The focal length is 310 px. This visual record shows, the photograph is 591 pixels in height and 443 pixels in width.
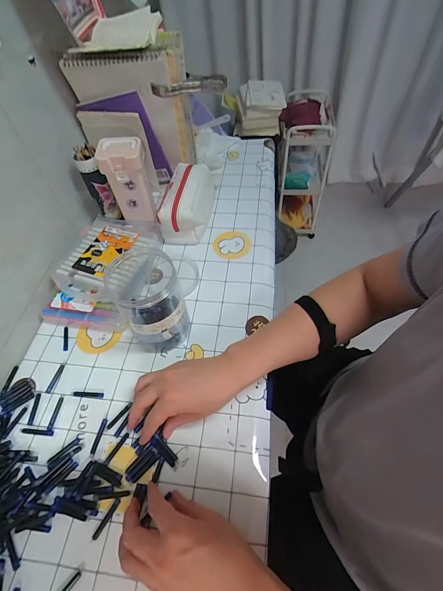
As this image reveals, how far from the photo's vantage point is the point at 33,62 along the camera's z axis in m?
0.52

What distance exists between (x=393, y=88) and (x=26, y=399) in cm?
195.7

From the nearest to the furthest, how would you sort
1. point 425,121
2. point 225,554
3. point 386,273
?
point 225,554, point 386,273, point 425,121

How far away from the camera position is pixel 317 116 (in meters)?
1.44

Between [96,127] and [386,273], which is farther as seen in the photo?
[96,127]

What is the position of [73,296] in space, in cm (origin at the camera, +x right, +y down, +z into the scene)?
(-26.9, 0.3, 55.8)

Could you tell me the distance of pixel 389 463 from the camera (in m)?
0.31

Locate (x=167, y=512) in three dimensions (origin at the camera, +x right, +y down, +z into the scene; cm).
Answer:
(-5.8, 23.7, 33.5)

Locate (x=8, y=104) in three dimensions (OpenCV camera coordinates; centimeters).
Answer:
(-33.1, -29.6, 47.7)

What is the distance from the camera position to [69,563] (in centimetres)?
36.3

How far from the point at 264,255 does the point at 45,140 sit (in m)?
0.47

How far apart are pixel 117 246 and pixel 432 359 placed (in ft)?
1.75

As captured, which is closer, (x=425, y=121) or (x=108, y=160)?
(x=108, y=160)

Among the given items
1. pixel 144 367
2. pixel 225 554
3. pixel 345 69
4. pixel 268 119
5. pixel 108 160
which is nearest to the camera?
pixel 225 554

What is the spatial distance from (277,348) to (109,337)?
30.0 cm

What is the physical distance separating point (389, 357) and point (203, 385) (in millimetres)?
228

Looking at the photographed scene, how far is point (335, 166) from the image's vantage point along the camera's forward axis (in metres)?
1.78

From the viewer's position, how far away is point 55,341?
0.54 m

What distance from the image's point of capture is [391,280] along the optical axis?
428 millimetres

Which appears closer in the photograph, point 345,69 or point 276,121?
point 276,121

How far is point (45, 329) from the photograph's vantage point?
56.0 cm

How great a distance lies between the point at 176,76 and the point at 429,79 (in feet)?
5.07

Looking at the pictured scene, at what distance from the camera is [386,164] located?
1.77m
